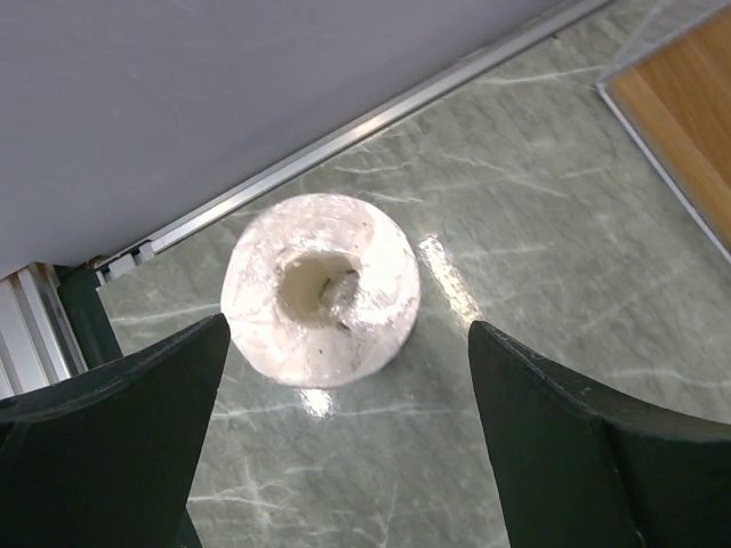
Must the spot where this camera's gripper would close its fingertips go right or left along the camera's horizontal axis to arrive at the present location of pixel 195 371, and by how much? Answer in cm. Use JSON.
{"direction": "left", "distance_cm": 4.1}

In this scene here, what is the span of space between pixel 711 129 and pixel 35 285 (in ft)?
1.66

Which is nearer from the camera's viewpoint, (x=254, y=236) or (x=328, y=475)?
(x=254, y=236)

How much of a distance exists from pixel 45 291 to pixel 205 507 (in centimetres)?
21.1

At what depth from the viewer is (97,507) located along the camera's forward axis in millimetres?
80

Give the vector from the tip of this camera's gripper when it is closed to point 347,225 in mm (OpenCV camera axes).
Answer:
(-2, -43, 69)

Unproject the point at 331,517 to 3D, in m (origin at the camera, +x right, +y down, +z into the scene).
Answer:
(-0.022, 0.166, 0.306)

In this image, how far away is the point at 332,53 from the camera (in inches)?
11.03

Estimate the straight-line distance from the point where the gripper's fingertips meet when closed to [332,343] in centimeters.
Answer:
6.9

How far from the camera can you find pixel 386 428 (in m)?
0.31

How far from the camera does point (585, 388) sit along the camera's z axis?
0.09 metres

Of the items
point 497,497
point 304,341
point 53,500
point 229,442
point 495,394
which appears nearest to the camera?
point 53,500

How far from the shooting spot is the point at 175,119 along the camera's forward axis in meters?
0.27

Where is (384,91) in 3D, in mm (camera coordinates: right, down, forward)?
(15, -138, 333)

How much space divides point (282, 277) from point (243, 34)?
0.425 feet

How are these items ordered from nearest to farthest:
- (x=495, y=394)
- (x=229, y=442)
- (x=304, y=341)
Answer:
(x=495, y=394), (x=304, y=341), (x=229, y=442)

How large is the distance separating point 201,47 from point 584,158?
257 mm

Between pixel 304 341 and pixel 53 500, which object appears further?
pixel 304 341

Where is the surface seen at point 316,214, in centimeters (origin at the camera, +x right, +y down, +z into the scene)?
(-2.3, -3.1, 21.9)

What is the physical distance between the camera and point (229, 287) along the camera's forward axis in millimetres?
222

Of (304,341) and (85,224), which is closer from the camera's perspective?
(304,341)

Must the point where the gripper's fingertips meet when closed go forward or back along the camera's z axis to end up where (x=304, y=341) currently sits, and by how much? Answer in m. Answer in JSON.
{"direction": "forward", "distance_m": 0.069}

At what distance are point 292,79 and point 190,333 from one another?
0.21 meters

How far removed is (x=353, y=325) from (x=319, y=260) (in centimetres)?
3.6

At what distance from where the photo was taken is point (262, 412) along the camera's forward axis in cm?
32.1

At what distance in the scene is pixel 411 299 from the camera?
0.705 feet

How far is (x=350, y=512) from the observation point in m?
0.30
